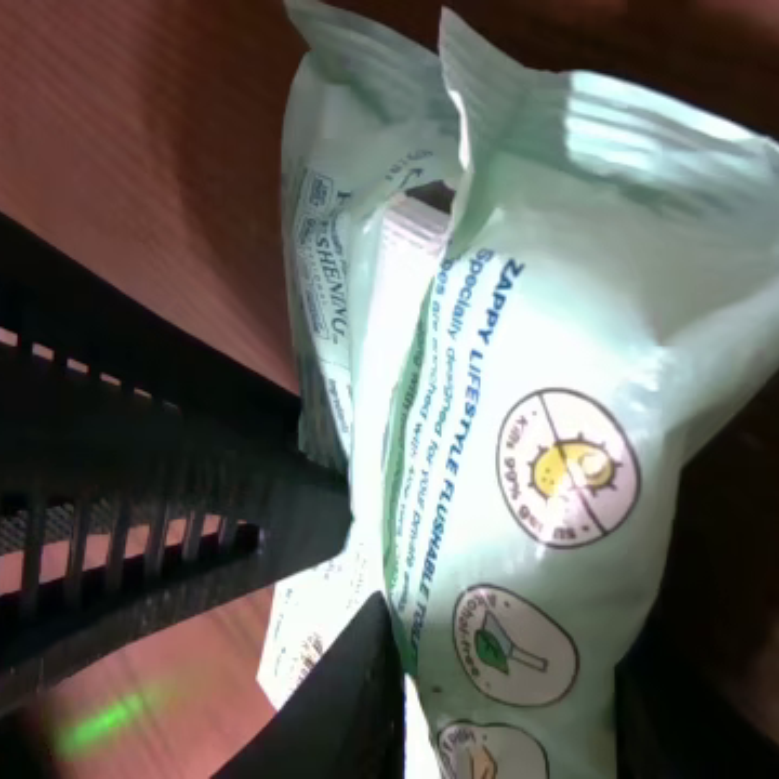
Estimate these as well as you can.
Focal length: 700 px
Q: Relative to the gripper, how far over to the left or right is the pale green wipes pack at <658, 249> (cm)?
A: 1.8 to the right
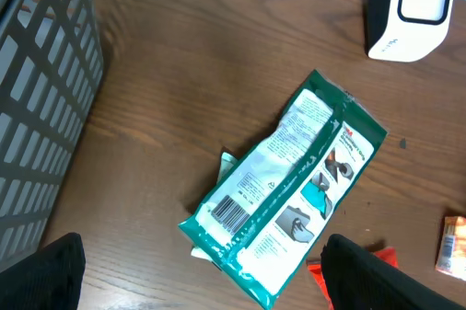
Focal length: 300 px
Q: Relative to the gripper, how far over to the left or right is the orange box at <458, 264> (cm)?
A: 32.8 to the right
